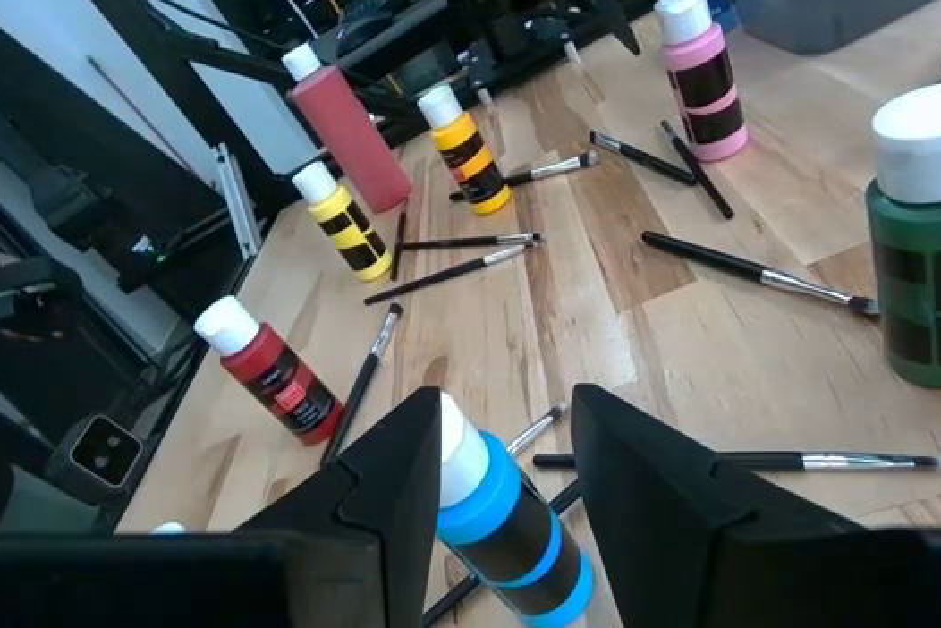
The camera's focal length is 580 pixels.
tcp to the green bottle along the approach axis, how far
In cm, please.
Still 6.2 cm.

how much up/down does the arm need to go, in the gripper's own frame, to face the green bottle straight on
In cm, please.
Move 3.0 cm up.

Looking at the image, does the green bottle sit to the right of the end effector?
Yep.

